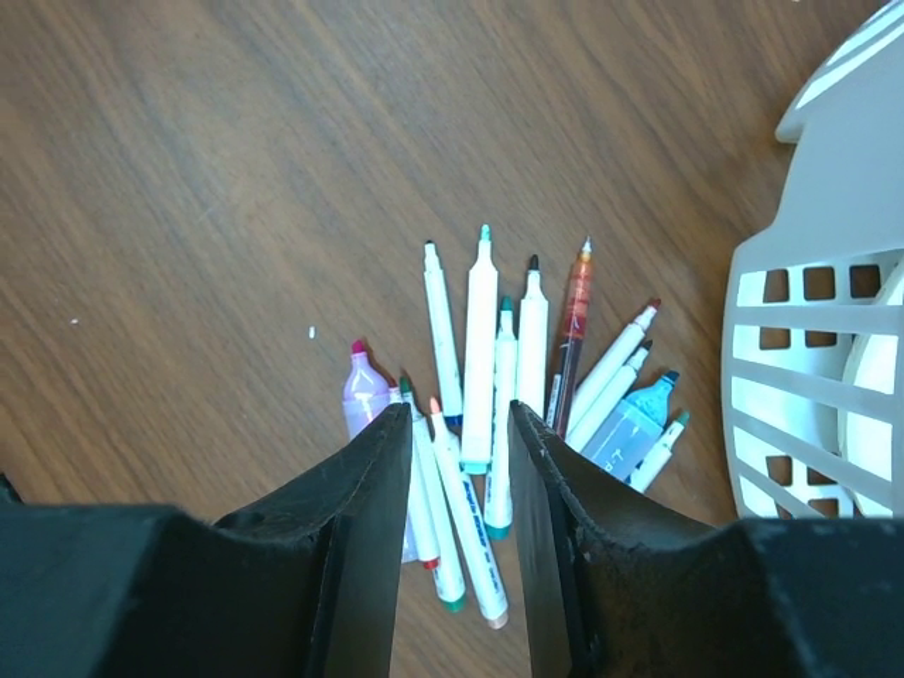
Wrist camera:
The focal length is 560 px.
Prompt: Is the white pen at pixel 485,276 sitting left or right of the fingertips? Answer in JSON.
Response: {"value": "right"}

